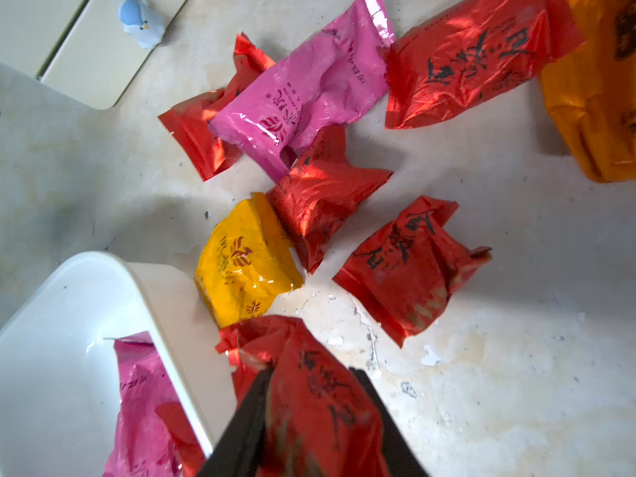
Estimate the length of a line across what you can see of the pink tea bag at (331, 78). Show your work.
Physical span ≈ 12.1 cm
Endpoints: (241, 150), (392, 31)
Span in the image = sqrt((392 - 241)^2 + (150 - 31)^2) = 192 px
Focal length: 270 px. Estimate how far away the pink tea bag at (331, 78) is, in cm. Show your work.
Distance from the camera = focal length * physical span / span in the image = 270 * 12.1 / 192 = 17.0 cm
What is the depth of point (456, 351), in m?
0.159
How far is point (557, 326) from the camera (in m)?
0.146
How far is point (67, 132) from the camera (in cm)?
27.1
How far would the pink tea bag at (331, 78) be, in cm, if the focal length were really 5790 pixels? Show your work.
Distance from the camera = focal length * physical span / span in the image = 5790 * 12.1 / 192 = 364.9 cm
